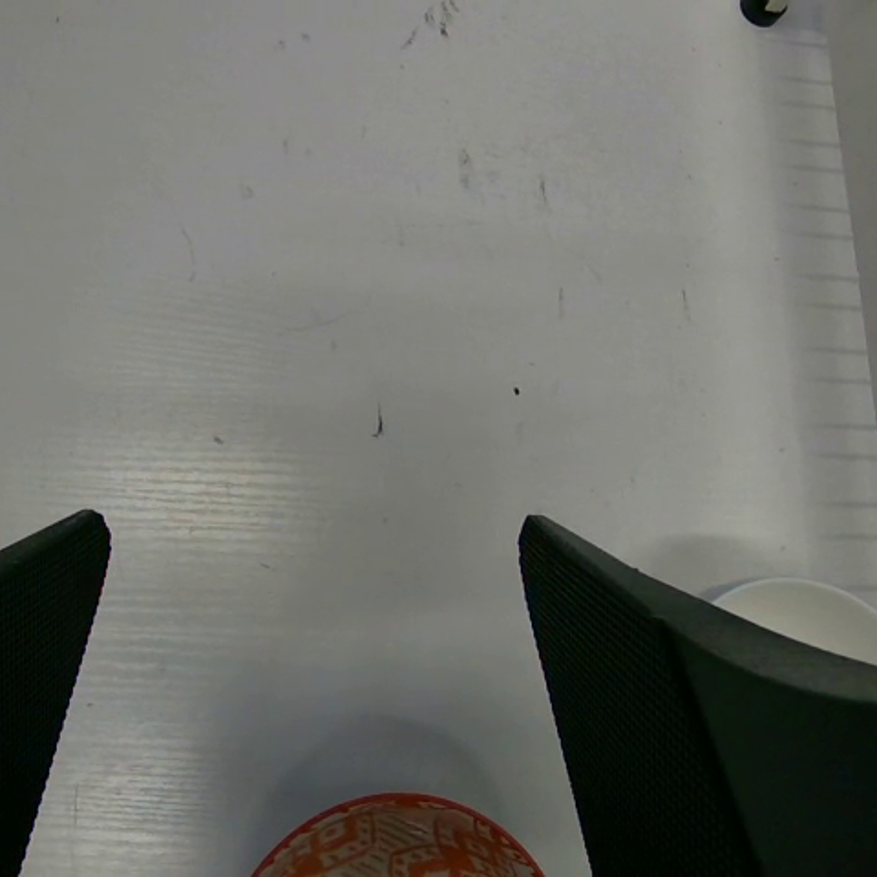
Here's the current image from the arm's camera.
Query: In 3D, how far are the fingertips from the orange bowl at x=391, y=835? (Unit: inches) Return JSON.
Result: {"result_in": 5.2}
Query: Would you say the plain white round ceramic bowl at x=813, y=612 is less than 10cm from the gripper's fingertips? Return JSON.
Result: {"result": false}
